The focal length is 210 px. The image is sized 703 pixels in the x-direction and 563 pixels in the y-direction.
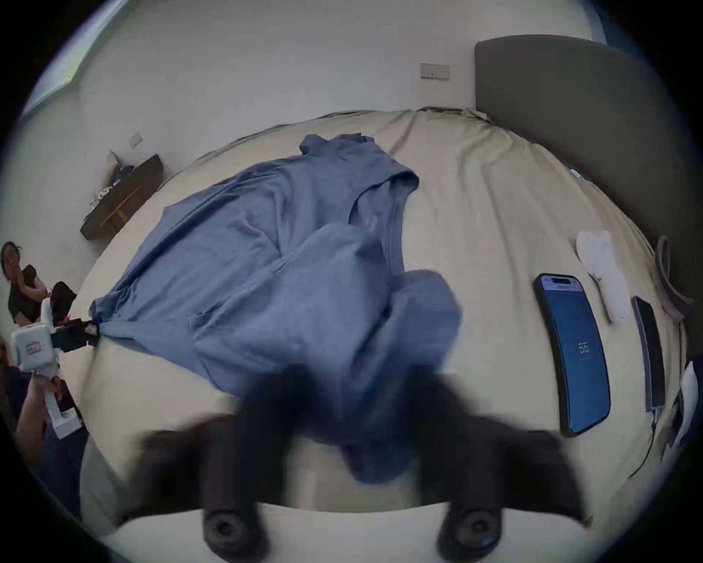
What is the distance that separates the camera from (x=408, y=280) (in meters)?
0.170

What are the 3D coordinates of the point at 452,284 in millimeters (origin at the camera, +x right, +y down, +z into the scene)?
(86, 2, 164)

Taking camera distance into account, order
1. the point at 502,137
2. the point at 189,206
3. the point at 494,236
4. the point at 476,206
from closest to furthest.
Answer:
the point at 494,236
the point at 476,206
the point at 189,206
the point at 502,137

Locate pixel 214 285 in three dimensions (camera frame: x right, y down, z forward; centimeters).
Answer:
(-15.2, 0.4, 19.8)

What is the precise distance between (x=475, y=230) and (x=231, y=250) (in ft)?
0.959

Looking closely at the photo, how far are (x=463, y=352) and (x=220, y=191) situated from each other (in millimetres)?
487

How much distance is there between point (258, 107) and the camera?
2.886ft

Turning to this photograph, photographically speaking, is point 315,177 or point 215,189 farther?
point 215,189

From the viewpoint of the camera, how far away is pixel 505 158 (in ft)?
1.110

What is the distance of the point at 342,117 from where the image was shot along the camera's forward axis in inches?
32.68

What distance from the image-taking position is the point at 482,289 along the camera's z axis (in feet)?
0.514

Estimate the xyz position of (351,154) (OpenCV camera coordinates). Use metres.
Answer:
(0.000, -0.246, 0.355)

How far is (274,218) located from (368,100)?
1.148 m

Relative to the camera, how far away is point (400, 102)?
0.878 m

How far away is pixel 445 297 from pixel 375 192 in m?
0.168

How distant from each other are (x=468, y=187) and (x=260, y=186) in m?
0.358

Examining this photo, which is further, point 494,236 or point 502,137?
point 502,137

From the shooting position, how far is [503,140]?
442mm

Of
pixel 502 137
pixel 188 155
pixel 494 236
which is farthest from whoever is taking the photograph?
pixel 188 155

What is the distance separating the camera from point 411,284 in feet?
0.545

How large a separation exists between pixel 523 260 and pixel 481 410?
0.156 metres

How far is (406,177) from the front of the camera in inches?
10.61

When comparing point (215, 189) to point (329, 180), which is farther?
point (215, 189)
